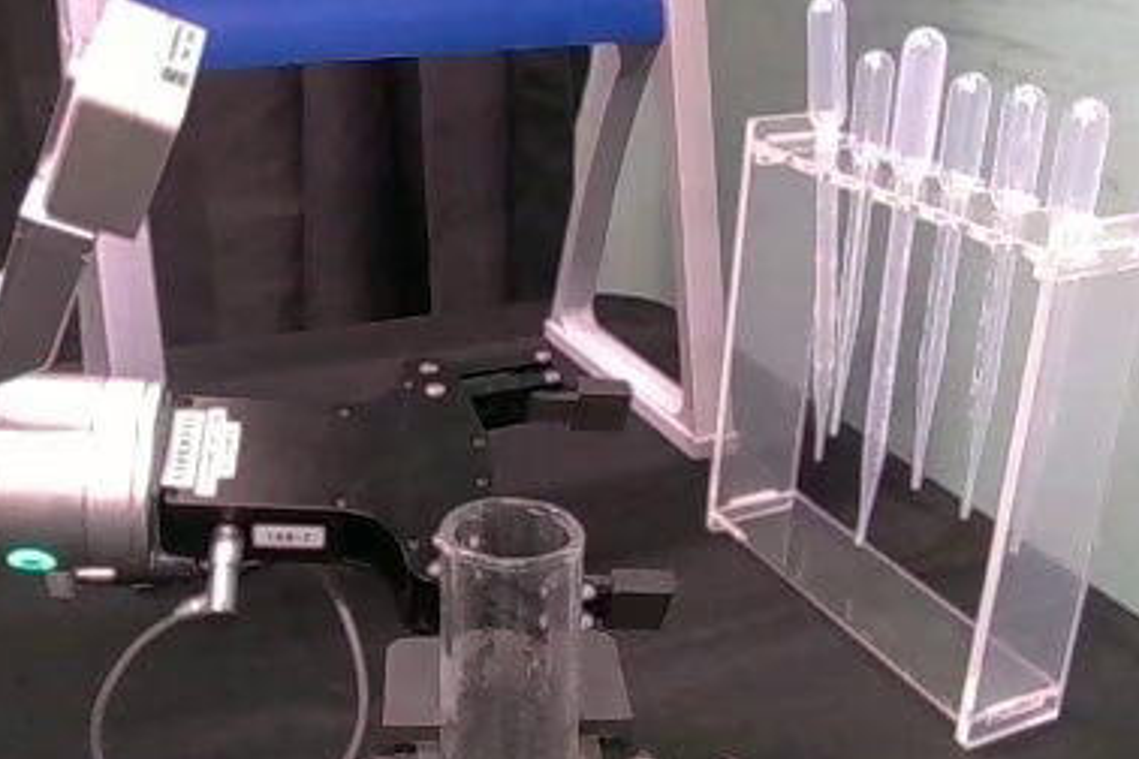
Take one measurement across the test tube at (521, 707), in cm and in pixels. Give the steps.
Physical size ≈ 1.6 cm
Endpoints: (444, 707), (577, 707)
Size in the image = 577 - 444 = 133 px
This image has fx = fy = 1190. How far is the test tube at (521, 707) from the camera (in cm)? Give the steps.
Depth = focal length · physical size / size in the image = 1190 · 1.6 / 133 = 14.3 cm
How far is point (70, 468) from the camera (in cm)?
33.3
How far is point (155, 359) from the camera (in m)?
0.51
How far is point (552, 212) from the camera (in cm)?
94.1
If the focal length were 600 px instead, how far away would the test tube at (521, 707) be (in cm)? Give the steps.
Depth = focal length · physical size / size in the image = 600 · 1.6 / 133 = 7.2 cm
